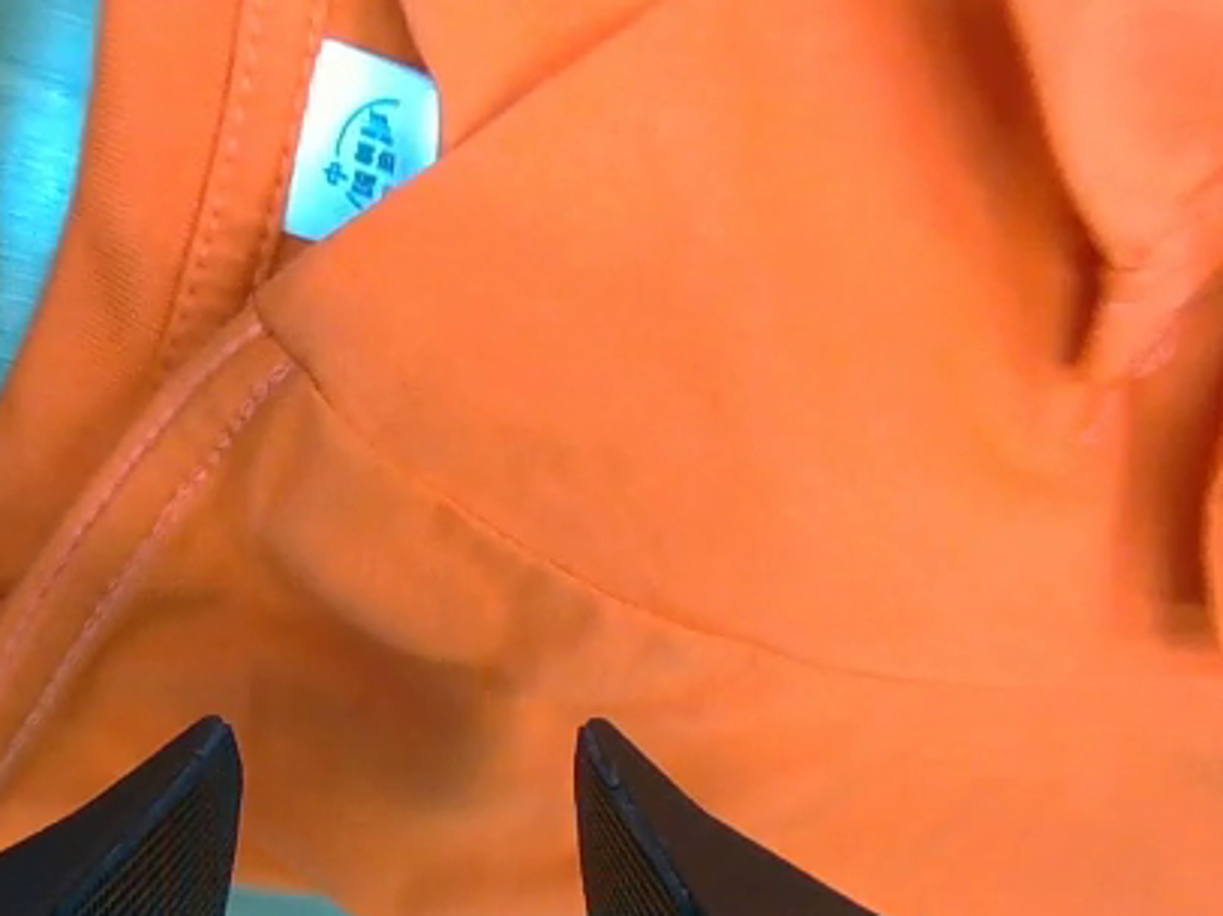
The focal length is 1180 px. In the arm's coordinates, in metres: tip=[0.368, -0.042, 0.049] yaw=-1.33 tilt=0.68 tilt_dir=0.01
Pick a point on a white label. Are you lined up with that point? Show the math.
White label: at (371, 124)
Where the gripper would land if lowered vertically: (376, 690)
Offset right in the image ≈ 0.001 m
Offset up in the image ≈ 0.078 m
Image right, in the arm's axes = (cos(yaw), sin(yaw)) = (cos(-1.33), sin(-1.33)) = (0.238, -0.971)
Image up, in the arm's axes = (-sin(yaw), cos(yaw)) = (0.971, 0.238)
Move = offset right × image right + offset up × image up = 0.001 × (0.238, -0.971) + 0.078 × (0.971, 0.238) = (0.076, 0.018) m
Goal = tip + move = (0.368, -0.042) + (0.076, 0.018) = (0.444, -0.024) m
Distance to move = √(0.076² + 0.018²) = 0.078 m
Lined up (within 0.02 m)? 0.078 ≥ 0.02, so no
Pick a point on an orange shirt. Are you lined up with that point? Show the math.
Orange shirt: at (857, 385)
Where the gripper would land if lowered vertically: (376, 690)
Offset right in the image ≈ 0.068 m
Offset up in the image ≈ 0.044 m
Image right, in the arm's axes = (cos(yaw), sin(yaw)) = (cos(-1.33), sin(-1.33)) = (0.238, -0.971)
Image up, in the arm's axes = (-sin(yaw), cos(yaw)) = (0.971, 0.238)
Move = offset right × image right + offset up × image up = 0.068 × (0.238, -0.971) + 0.044 × (0.971, 0.238) = (0.059, -0.056) m
Goal = tip + move = (0.368, -0.042) + (0.059, -0.056) = (0.427, -0.098) m
Distance to move = √(0.059² + (-0.056)²) = 0.081 m
Lined up (within 0.02 m)? 0.081 ≥ 0.02, so no
